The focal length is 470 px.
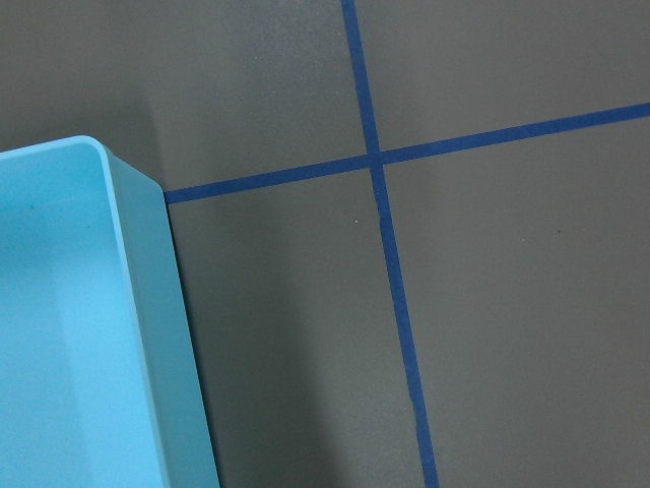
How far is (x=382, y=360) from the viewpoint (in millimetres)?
360

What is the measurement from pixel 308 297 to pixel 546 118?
228 mm

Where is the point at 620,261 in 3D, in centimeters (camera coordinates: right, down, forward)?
(22.3, 1.5, 35.4)

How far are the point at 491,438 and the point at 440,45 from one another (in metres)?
0.303

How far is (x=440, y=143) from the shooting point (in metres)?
0.359

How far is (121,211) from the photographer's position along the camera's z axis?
26.8 cm

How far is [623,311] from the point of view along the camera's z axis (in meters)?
0.354

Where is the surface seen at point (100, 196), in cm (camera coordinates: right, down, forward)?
(-17.6, -3.6, 36.6)

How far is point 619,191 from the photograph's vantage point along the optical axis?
35.4cm

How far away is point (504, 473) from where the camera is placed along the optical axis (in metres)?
0.357

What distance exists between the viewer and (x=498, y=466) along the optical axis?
1.171ft

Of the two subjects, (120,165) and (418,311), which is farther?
(418,311)

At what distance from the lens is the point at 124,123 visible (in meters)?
0.368

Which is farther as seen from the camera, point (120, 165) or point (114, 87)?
point (114, 87)

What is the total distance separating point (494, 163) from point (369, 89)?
111mm

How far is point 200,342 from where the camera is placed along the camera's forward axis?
1.199 feet

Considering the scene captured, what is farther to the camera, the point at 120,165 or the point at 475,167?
the point at 475,167

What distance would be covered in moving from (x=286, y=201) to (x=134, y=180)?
111 millimetres

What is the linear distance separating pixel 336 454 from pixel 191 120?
0.283 meters

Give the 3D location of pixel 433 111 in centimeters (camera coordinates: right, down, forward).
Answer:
(8.3, -10.0, 35.9)

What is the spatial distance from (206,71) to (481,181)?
0.229m
